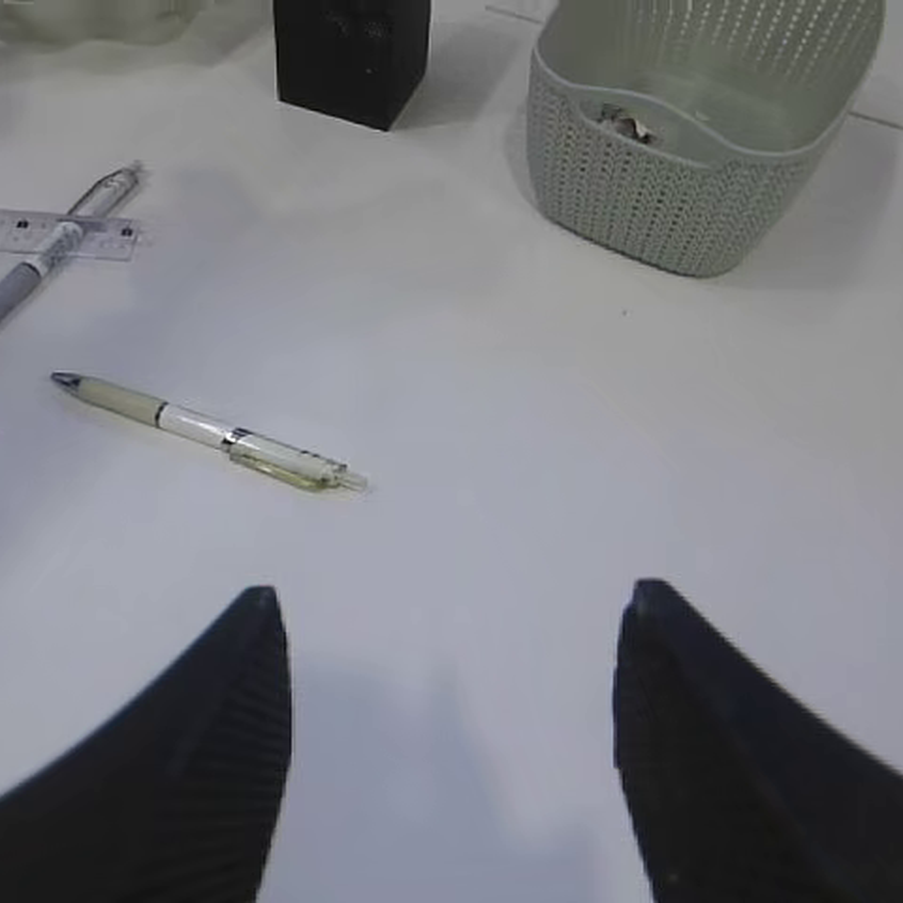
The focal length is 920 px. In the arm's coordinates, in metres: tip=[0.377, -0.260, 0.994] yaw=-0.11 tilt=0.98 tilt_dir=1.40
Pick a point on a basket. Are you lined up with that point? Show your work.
Basket: pixel (683, 117)
Going straight down, the gripper lands at: (381, 843)
Gap right in the picture ~ 0.127 m
Gap up in the picture ~ 0.293 m
Picture right, in the arm's axes = (cos(yaw), sin(yaw)) = (cos(-0.11), sin(-0.11)) = (0.994, -0.110)
Picture up, in the arm's axes = (-sin(yaw), cos(yaw)) = (0.110, 0.994)
Move = gap right * picture right + gap up * picture up = 0.127 * (0.994, -0.110) + 0.293 * (0.110, 0.994) = (0.158, 0.277) m
Target = tip + move = (0.377, -0.260) + (0.158, 0.277) = (0.535, 0.017) m
Distance to move = sqrt(0.158**2 + 0.277**2) = 0.319 m
Lined up (within 0.02 m)? 0.319 >= 0.02, so no
